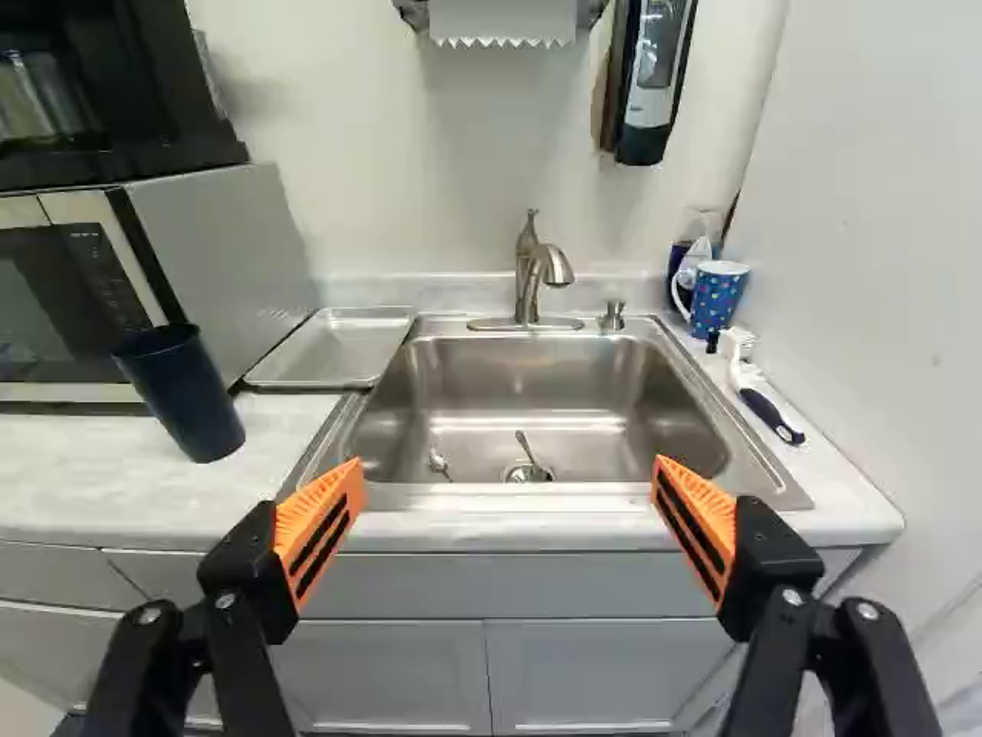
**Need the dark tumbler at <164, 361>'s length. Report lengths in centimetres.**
Approx. 17 centimetres

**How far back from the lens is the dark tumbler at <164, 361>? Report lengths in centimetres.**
Approx. 38 centimetres

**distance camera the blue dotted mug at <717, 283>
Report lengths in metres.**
Approx. 0.65 metres

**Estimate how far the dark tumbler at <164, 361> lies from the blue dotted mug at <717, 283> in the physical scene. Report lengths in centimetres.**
Approx. 80 centimetres

